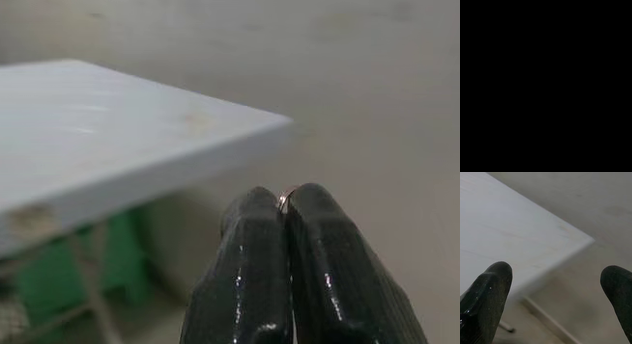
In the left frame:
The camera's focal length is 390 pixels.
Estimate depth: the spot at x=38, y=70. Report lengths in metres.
0.916 metres.
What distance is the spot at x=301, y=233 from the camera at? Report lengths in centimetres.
Somewhere near 7.3 centimetres.
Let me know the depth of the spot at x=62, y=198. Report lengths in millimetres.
Depth: 366 millimetres.
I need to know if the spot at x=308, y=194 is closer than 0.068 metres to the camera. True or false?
false
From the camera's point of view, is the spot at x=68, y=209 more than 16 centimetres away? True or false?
true
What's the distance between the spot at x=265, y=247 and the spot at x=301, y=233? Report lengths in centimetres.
My estimate is 0.8 centimetres.
